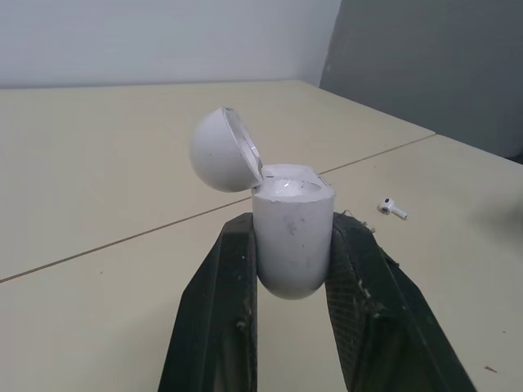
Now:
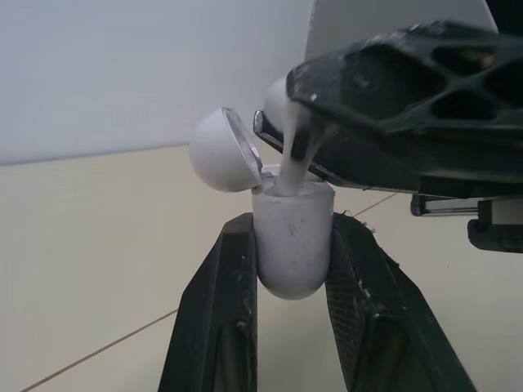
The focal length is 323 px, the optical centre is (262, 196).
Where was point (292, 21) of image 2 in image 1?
out of view
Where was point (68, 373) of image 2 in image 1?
[136, 238]
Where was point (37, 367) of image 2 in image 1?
[112, 232]
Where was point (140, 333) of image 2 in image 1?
[190, 219]
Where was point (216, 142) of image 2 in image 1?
moved
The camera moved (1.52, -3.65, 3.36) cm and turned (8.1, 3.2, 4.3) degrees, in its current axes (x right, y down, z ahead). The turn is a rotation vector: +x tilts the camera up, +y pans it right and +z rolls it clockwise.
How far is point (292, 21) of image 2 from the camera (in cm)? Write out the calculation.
In image 1: out of view, so can't triangulate
Depth by eye ≈ 78.9 cm
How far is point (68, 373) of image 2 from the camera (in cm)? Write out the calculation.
In image 1: (136, 238)
Lens distortion: small
Corrected for the turn = (136, 238) rotated by (-8.1, -3.2, -4.3) degrees = (116, 298)
Disparity in y = 298 - 373 = -75 px
Pixels from centre = 298 - 196 = 102 px
Depth = (focal length * move down - pixels from centre * move ahead) / disparity = (323 * (-3.65) - 102 * 3.36) / (-75) = (-1178.95 - 342.72) / (-75) = -1521.67 / (-75) = 20.3 cm
